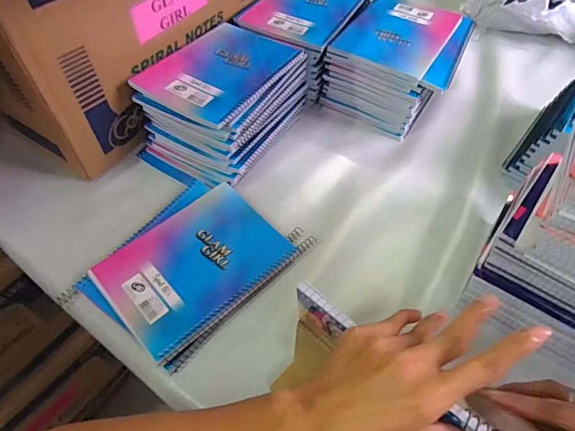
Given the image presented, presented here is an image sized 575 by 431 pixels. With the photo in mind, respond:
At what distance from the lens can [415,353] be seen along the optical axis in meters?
0.254

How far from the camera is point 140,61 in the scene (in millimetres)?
551

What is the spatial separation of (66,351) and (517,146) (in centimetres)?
94.1

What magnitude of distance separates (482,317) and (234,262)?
0.294 m

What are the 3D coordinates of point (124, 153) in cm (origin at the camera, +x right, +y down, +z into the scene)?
(-24.2, -9.4, 60.8)

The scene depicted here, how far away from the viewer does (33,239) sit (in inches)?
20.38

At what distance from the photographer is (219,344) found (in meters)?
0.460

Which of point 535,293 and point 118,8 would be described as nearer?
point 535,293

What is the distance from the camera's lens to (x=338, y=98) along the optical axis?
0.668 m

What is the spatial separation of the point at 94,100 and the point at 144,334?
0.998 ft

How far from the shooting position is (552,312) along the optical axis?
410 mm

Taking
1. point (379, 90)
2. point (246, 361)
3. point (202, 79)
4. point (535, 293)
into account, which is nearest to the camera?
point (535, 293)

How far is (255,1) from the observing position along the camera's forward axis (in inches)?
26.95

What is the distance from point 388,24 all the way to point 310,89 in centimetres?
16.2

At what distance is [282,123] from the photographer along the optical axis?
0.616m

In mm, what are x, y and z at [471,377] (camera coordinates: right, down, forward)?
(110, 95, 238)

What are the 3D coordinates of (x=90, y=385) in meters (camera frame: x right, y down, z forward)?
(-0.463, 0.398, 0.988)

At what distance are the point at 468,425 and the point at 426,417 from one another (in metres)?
0.048

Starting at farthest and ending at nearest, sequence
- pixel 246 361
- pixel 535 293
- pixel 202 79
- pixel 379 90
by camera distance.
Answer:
pixel 379 90
pixel 202 79
pixel 246 361
pixel 535 293

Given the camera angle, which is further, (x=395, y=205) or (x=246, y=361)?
(x=395, y=205)

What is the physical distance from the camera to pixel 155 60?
56.8 centimetres

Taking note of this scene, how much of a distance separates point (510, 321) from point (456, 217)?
16.3 cm

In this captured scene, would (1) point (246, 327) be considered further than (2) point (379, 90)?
No
